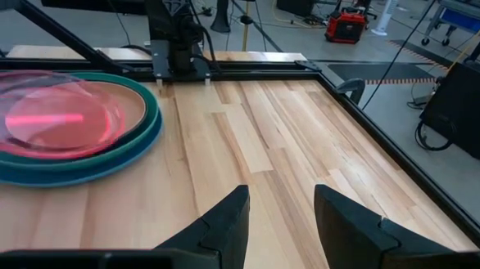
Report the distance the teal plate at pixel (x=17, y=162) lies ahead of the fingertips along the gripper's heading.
207 millimeters.
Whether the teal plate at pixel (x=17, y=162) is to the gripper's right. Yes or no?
No.
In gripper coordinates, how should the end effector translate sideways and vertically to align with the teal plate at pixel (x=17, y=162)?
317 millimeters to the left, 76 millimeters down.
